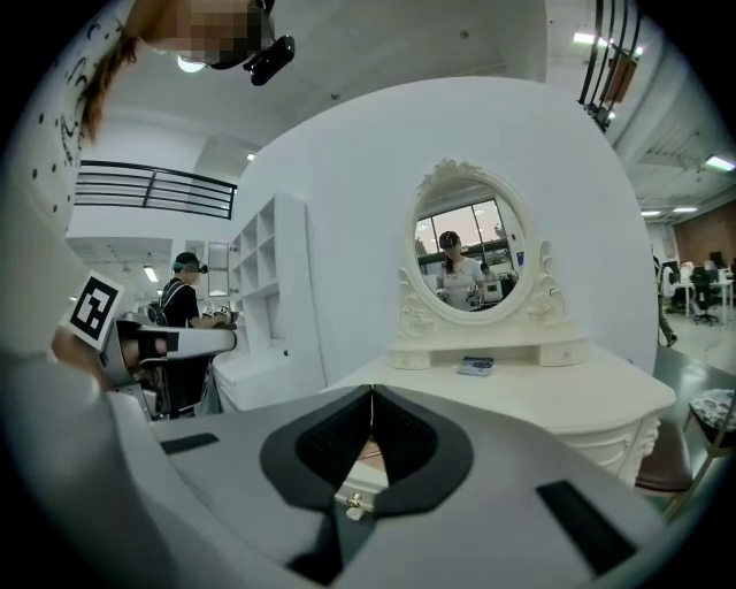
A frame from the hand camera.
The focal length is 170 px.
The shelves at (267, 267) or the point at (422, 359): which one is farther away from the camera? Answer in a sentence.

Depth comparison of the shelves at (267, 267) and the point at (422, 359): the farther is the shelves at (267, 267).

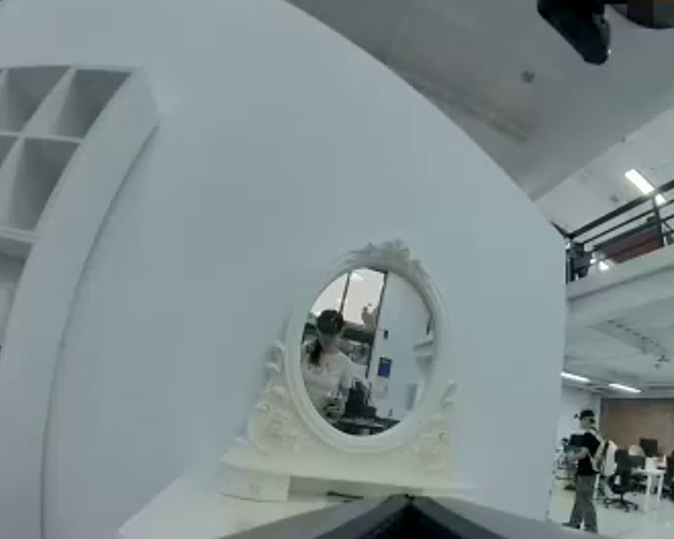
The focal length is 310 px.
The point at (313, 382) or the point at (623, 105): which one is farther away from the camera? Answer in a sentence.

Depth comparison of the point at (313, 382) and the point at (623, 105): the farther is the point at (623, 105).

